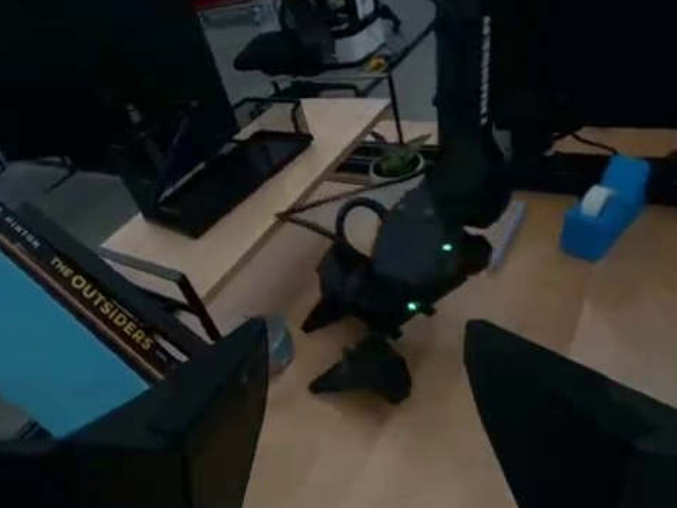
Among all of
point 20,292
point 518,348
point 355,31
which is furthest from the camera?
point 355,31

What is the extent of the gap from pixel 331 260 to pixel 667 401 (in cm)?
31.2

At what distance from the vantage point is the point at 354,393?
0.470m

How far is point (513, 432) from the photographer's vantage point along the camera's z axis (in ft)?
0.280

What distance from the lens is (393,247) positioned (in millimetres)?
393

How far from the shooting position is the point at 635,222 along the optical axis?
22.10 inches

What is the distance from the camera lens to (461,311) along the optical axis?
51.9 centimetres

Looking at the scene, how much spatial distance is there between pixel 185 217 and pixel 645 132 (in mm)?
656

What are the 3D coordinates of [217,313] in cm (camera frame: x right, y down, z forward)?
(-15.9, 7.8, 60.6)

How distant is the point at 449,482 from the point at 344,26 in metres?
3.039

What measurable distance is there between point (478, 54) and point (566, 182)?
305mm

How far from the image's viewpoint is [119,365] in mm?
353

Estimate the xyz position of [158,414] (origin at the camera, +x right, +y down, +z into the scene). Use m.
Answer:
(-0.024, 0.022, 0.061)

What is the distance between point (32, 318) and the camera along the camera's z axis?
1.140ft

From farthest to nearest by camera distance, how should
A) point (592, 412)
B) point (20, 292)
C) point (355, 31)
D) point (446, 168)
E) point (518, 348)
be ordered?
point (355, 31), point (446, 168), point (20, 292), point (518, 348), point (592, 412)

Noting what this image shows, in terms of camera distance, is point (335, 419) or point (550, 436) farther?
point (335, 419)

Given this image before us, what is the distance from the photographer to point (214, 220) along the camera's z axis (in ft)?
1.609

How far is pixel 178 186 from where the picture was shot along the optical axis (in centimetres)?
54.3

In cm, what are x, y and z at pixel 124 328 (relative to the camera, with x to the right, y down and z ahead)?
(-16.9, 5.9, 36.1)

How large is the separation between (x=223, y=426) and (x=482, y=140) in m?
0.399

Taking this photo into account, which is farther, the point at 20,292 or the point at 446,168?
the point at 446,168

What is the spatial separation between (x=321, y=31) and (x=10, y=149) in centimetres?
226.0

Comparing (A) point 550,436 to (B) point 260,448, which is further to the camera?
(B) point 260,448
